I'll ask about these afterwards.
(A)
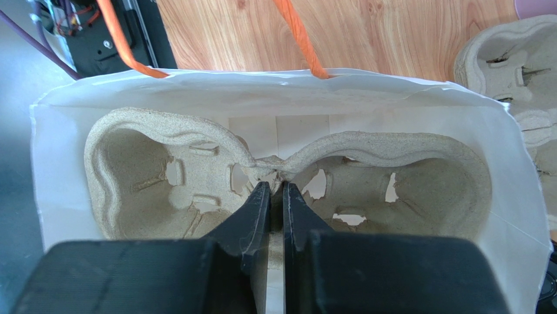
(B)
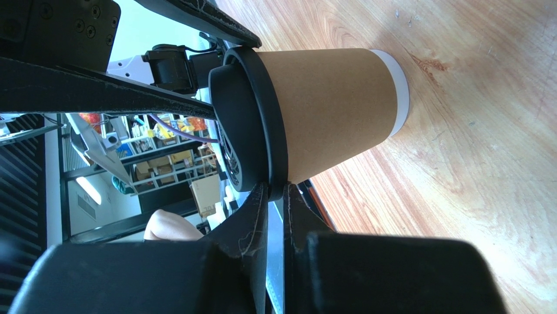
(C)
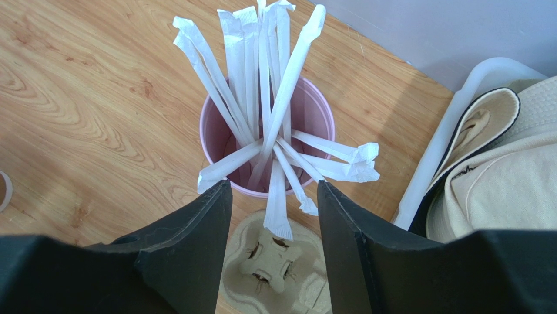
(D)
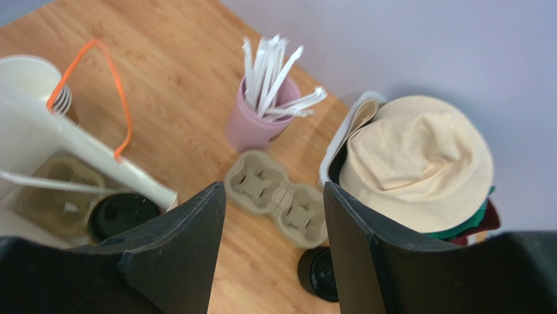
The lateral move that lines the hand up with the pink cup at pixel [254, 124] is 3 centimetres to the left.
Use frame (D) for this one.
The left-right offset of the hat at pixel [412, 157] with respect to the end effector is 23 centimetres to the right.
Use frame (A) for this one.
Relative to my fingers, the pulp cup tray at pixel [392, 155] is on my right.
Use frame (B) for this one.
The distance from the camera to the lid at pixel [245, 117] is 13 centimetres.
